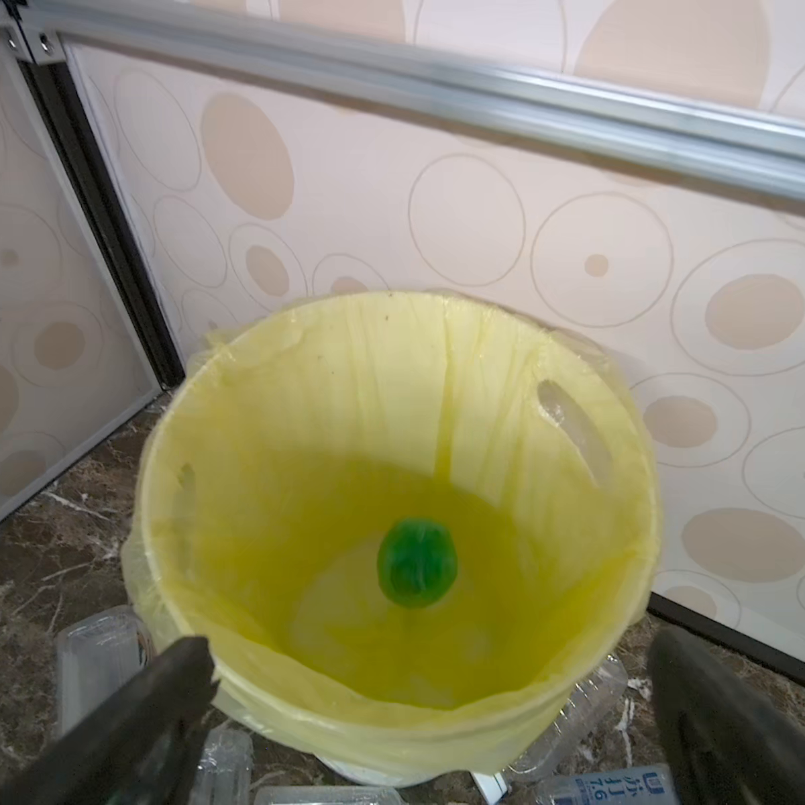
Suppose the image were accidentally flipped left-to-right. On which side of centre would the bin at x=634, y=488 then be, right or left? left
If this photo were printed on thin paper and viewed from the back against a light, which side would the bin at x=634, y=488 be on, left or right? left
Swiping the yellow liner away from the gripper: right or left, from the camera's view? left
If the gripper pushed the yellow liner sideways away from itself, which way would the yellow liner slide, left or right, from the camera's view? left
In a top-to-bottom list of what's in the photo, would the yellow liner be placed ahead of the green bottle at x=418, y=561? yes
